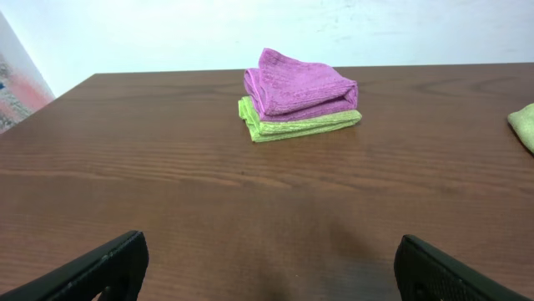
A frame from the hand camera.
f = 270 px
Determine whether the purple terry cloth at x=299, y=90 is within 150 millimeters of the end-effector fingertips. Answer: Nope.
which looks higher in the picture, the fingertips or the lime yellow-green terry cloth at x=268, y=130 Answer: The lime yellow-green terry cloth at x=268, y=130.
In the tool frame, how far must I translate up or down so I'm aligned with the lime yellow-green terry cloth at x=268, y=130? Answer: Down 2.6 inches.
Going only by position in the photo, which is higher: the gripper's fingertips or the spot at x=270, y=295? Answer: The gripper's fingertips.
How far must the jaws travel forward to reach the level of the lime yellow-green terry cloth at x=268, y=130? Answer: 10.8 inches.
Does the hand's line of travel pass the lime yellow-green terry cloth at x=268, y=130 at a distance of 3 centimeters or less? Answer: Nope.
